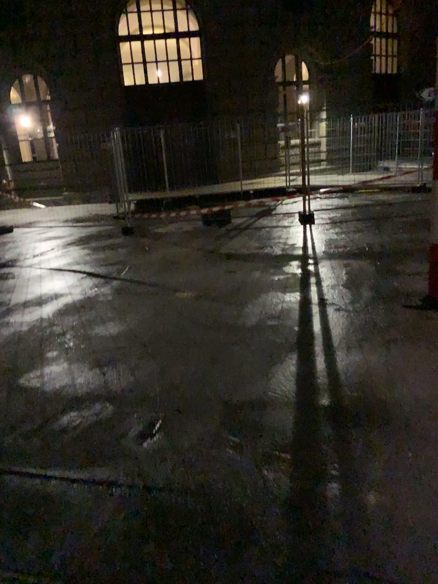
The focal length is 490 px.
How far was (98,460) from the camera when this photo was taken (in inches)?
87.2

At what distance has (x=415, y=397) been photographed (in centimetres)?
260

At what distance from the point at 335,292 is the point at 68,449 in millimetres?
2979

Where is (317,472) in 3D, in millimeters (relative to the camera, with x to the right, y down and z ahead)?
(418, 788, 2051)

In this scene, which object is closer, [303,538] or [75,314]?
[303,538]

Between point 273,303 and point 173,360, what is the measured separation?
54.8 inches

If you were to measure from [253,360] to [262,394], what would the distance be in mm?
502

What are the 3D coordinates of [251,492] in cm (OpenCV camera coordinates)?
(13, 83, 194)

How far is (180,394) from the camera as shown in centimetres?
281

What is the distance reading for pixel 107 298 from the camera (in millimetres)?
4754

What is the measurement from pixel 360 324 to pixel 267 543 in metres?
2.32

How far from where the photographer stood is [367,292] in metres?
4.48

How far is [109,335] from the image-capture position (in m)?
3.83

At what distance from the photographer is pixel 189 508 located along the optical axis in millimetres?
1869

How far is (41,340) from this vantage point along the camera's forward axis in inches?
151

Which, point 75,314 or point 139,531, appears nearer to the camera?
point 139,531

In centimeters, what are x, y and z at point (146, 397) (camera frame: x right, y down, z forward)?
(-42, 64, 280)

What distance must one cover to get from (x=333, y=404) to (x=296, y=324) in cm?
130

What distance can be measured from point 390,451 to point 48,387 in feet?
6.55

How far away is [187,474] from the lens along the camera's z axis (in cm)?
207
